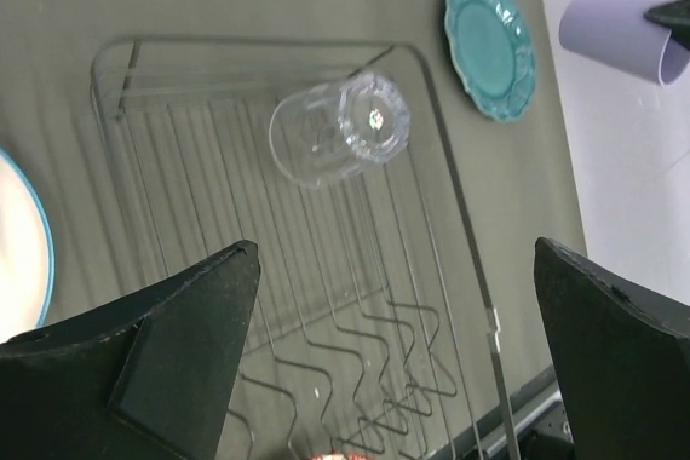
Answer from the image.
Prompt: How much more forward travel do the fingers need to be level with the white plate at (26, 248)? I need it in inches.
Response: Something like 3 inches.

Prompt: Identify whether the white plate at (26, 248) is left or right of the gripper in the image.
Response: For the white plate at (26, 248), it's left.

